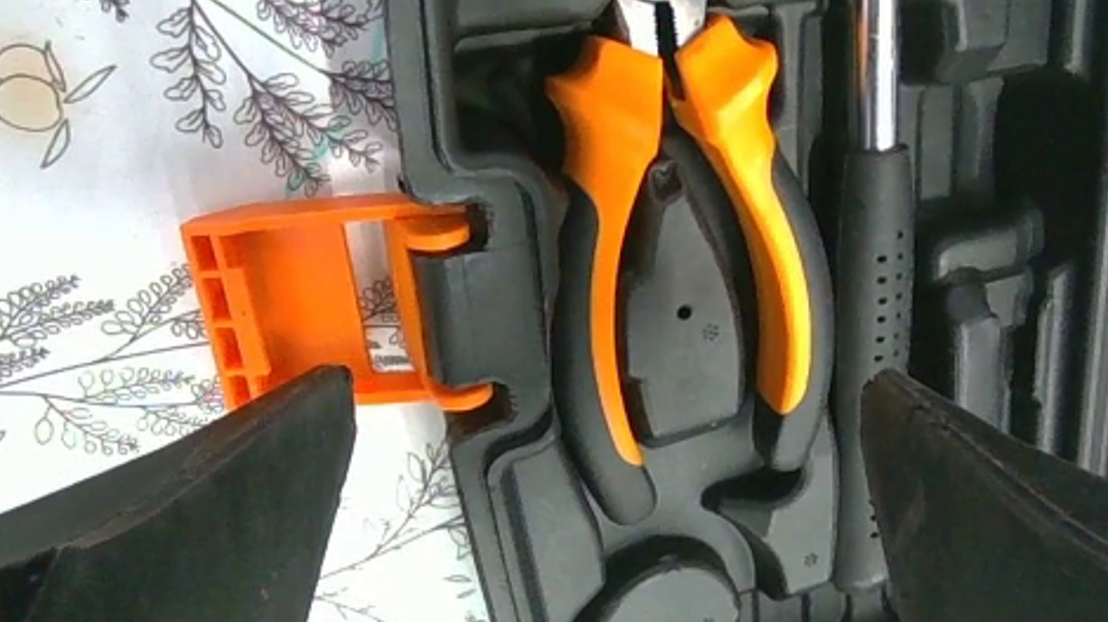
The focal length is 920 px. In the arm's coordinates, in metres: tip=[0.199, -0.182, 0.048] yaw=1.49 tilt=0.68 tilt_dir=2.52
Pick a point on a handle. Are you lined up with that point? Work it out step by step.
Handle: at (607, 97)
Spot straight below the gripper: (574, 358)
Offset right in the picture ≈ 0.006 m
Offset up in the picture ≈ 0.045 m
Picture right, in the arm's axes = (cos(yaw), sin(yaw)) = (cos(1.49), sin(1.49)) = (0.081, 0.997)
Picture up, in the arm's axes = (-sin(yaw), cos(yaw)) = (-0.997, 0.081)
Move = offset right * picture right + offset up * picture up = 0.006 * (0.081, 0.997) + 0.045 * (-0.997, 0.081) = (-0.044, 0.010) m
Target = tip + move = (0.199, -0.182) + (-0.044, 0.010) = (0.155, -0.172) m
Length of the move = sqrt((-0.044)^2 + 0.010^2) = 0.045 m
Lined up (within 0.02 m)? 0.045 >= 0.02, so no
